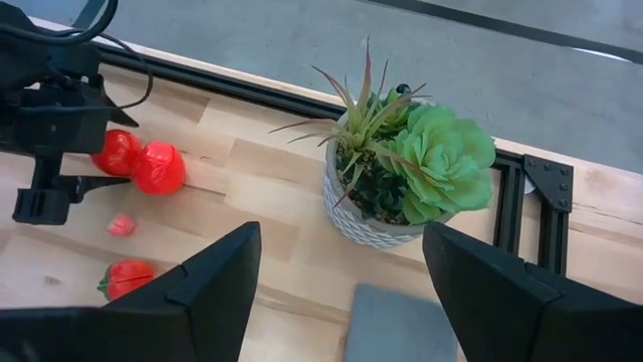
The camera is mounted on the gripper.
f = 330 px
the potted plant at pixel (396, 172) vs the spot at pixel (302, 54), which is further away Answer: spot at pixel (302, 54)
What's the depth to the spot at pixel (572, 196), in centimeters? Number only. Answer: 38.8
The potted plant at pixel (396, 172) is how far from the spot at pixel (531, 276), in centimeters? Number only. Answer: 18.2
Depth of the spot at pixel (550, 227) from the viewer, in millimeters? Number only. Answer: 382
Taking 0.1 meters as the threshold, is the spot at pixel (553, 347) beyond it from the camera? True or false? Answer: false
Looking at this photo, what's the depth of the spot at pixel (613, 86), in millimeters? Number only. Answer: 1472
